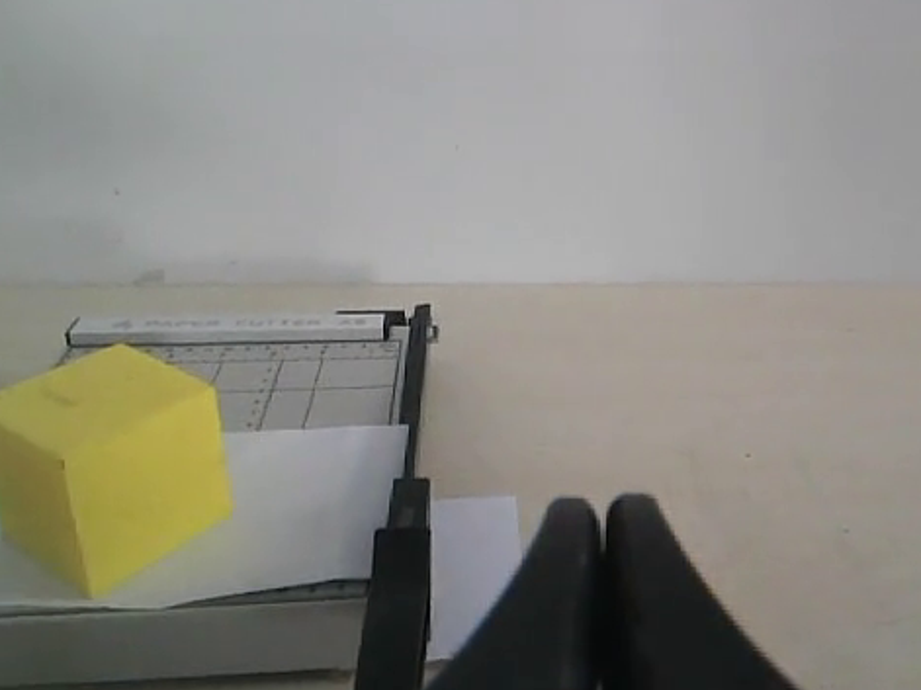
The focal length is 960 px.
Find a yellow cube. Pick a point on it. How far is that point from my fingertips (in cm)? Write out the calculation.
Where the fingertips would meet: pixel (603, 569), depth ~ 12.1 cm
Yellow cube: pixel (106, 450), depth ~ 34.1 cm
Ahead = object depth - fingertip depth = 34.1 - 12.1 = 22.0 cm
Right of the fingertips ~ -17.3 cm
Down from the fingertips ~ 2.0 cm
Straight-line distance = sqrt(ahead**2 + right**2 + down**2) = sqrt(22.0**2 + (-17.3)**2 + 2.0**2) = 28.1 cm
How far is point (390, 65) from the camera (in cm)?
61.9
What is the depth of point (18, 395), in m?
0.364
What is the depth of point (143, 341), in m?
0.520
